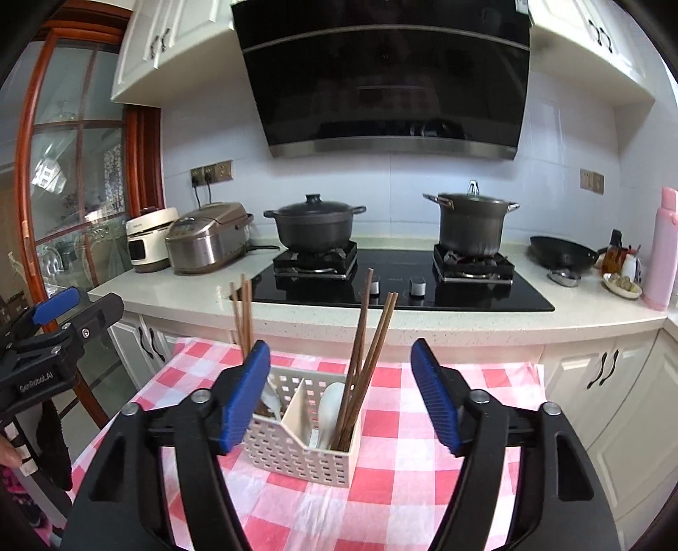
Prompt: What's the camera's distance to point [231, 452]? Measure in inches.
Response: The camera is separated from point [231, 452] by 12.2 in.

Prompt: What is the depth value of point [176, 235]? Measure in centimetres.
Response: The distance from the camera to point [176, 235] is 74.7 cm.

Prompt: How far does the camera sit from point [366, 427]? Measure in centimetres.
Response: The z-distance from the camera to point [366, 427] is 36.4 cm.

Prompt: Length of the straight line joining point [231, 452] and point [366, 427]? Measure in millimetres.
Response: The distance of point [231, 452] from point [366, 427] is about 216 mm.

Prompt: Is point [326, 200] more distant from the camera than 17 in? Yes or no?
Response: Yes

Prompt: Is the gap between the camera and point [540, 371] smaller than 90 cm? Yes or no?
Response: Yes

